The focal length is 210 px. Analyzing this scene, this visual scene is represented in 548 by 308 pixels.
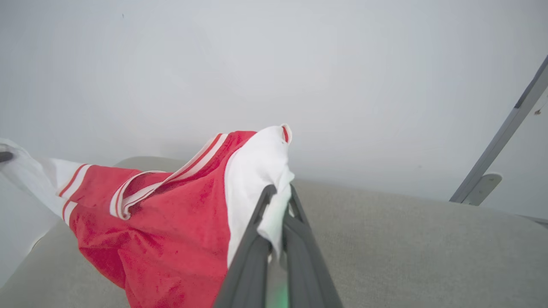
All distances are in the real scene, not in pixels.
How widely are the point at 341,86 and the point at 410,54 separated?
0.125 metres

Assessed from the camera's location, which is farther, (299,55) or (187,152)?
(187,152)

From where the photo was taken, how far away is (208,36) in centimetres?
44.0

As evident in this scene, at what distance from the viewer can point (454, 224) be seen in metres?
0.371

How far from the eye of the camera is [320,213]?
1.364 ft

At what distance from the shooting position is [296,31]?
0.385m

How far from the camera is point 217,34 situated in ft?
1.418

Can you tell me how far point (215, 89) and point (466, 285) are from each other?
0.600 m

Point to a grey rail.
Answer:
[500,137]

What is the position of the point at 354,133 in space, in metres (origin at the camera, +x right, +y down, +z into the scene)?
(0.187, -0.043, 0.494)

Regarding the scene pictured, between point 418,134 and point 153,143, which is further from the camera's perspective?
point 153,143

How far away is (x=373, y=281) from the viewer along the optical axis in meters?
0.316

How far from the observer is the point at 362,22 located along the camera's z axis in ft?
1.139

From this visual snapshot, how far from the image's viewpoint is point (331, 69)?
1.357ft

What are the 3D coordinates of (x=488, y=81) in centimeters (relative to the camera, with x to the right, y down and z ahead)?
(36.5, -12.1, 34.5)

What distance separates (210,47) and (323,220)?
1.410 feet

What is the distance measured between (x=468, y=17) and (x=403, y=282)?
1.340ft
